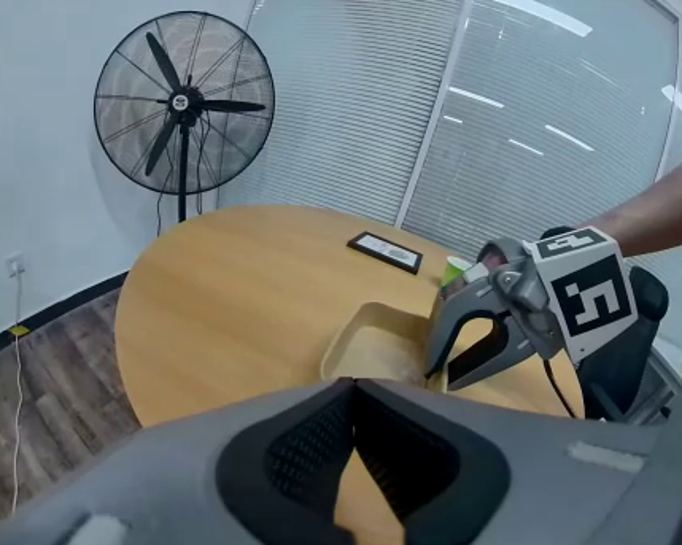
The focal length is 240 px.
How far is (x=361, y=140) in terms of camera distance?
3.204ft

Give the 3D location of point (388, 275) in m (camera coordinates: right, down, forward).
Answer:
(0.112, 0.008, 0.556)

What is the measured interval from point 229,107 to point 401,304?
3.322 ft

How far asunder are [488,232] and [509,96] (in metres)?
0.586

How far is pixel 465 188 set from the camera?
35.77 inches

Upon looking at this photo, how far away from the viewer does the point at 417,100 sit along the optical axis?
2.743ft

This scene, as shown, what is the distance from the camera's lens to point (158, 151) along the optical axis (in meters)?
0.790

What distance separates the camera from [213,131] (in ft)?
3.012

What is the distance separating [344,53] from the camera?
0.840 m

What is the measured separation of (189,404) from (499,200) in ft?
3.746

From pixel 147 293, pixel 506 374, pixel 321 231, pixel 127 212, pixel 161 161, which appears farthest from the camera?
pixel 127 212

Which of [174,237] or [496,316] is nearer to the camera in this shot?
[496,316]

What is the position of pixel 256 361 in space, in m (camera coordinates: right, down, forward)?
(-0.100, 0.106, 0.269)

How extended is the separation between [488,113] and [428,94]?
0.260m

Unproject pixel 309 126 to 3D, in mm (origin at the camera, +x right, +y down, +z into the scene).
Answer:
(-154, -693, 1025)

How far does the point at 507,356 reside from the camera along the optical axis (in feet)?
0.650

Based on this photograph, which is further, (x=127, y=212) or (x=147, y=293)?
(x=127, y=212)

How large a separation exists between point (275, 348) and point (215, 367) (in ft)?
0.252

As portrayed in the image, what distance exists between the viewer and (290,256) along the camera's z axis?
1.685ft

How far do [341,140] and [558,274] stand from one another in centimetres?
106.6

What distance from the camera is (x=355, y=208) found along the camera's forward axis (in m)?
1.104

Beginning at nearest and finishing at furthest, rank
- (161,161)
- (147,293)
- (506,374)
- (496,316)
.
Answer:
(496,316) < (147,293) < (506,374) < (161,161)

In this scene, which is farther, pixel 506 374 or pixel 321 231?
pixel 321 231
